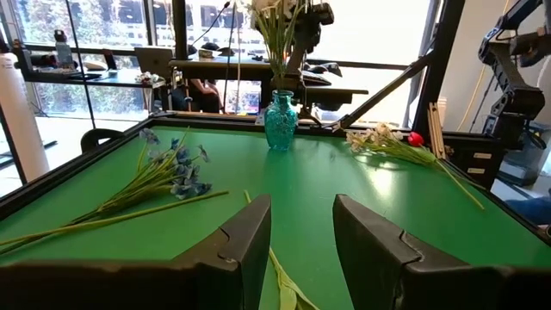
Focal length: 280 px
(1) how far is the green stem at pixel column 104, row 222 off the gripper centerline, left or right?
Solution: 23.8 cm left
(2) up or down, end-effector frame, gripper line to the green stem at pixel column 104, row 222, how far
Solution: 14.7 cm down
(3) What's the remaining forward stroke to the green stem at pixel column 104, row 222?
Solution: 21.3 cm
